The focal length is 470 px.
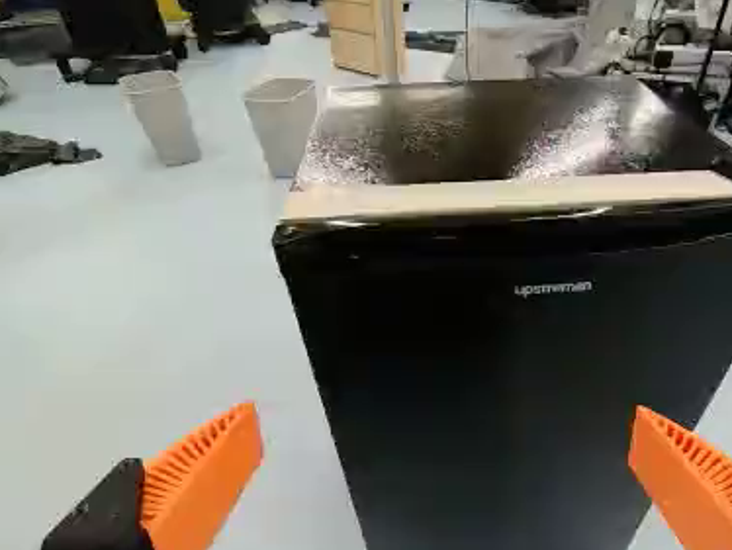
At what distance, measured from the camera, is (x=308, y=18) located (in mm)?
5444

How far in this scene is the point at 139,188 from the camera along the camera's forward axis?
8.118 feet

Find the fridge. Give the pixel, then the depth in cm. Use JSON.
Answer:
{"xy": [531, 384], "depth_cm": 48.3}

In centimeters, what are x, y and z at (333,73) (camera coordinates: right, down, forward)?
(-22.2, -157.3, 391.4)

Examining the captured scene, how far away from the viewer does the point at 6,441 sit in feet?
4.303

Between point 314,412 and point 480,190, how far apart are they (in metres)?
0.952

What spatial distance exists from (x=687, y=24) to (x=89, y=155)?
3146 mm

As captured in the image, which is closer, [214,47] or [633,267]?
[633,267]

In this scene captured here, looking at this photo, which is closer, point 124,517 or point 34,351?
point 124,517

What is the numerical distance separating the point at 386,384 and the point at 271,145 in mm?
2044

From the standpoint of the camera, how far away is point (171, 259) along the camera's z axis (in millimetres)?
1934

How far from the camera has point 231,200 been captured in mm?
2286

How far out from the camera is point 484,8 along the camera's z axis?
542.3cm

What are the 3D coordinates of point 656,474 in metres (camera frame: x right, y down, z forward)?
(0.101, 0.070, 0.142)

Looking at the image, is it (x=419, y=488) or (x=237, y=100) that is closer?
(x=419, y=488)

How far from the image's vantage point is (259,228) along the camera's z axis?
6.763 ft

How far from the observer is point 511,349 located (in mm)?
452

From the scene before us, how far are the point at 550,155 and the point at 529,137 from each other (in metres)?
0.053

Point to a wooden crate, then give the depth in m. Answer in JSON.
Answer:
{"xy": [366, 26], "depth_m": 3.488}
